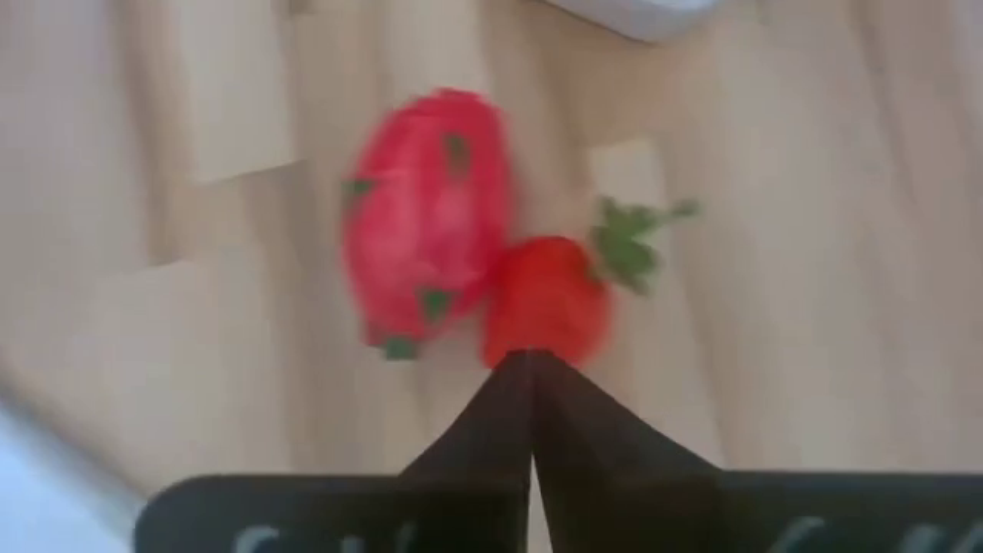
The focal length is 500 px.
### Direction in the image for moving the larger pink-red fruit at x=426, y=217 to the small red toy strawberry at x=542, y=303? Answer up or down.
down

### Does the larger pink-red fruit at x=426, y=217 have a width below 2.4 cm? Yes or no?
no

